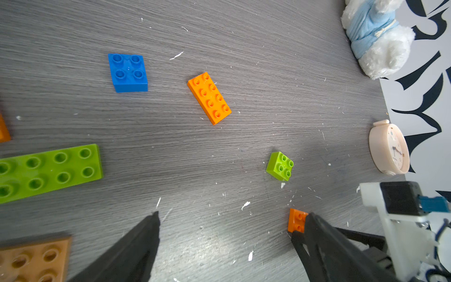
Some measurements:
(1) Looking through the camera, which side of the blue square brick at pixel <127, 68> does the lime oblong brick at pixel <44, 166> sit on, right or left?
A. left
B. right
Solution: A
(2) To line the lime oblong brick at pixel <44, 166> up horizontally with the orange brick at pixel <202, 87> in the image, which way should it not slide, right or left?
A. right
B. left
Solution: B
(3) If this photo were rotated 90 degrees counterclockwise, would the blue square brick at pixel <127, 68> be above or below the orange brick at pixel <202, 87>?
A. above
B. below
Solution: B
